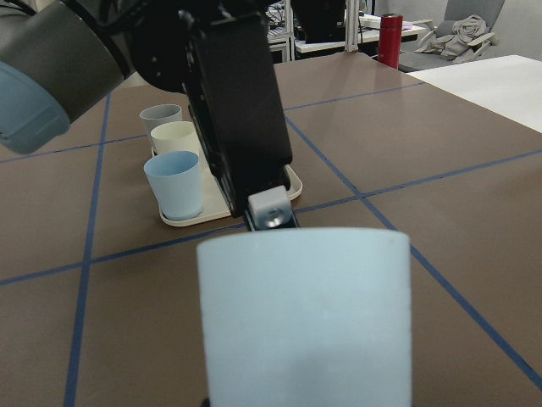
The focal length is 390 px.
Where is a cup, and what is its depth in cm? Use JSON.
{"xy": [174, 180], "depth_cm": 52.2}
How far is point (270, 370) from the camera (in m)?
0.13
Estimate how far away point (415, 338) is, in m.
0.38
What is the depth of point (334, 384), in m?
0.13
